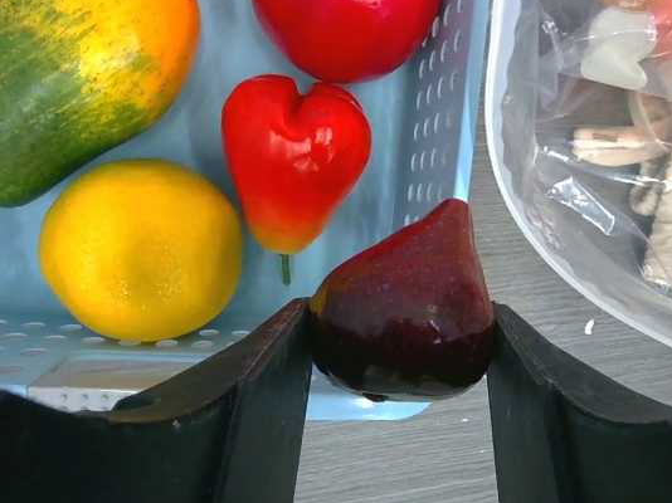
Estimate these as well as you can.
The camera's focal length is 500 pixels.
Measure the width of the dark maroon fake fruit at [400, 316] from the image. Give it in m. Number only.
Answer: 0.047
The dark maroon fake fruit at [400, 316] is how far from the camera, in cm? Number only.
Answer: 12.1
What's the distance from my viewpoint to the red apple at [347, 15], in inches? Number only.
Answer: 7.2
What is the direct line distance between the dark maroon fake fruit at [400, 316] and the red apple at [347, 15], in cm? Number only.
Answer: 12.4
